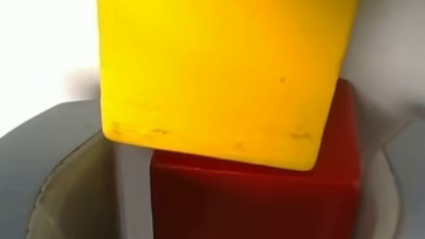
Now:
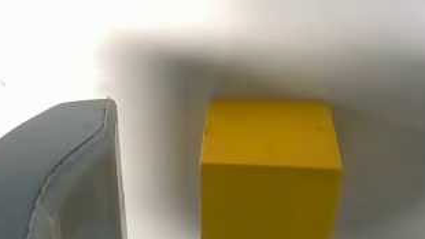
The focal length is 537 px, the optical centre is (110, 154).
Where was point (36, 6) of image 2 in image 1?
out of view
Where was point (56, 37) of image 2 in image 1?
out of view
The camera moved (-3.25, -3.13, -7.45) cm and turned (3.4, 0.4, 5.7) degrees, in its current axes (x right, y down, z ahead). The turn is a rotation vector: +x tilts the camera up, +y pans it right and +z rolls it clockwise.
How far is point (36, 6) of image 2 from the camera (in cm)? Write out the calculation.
Same point in image 1: out of view, so can't triangulate
Depth by eye ≈ 18.6 cm
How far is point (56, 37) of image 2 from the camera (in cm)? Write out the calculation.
Same point in image 1: out of view, so can't triangulate
Depth by eye ≈ 19.1 cm
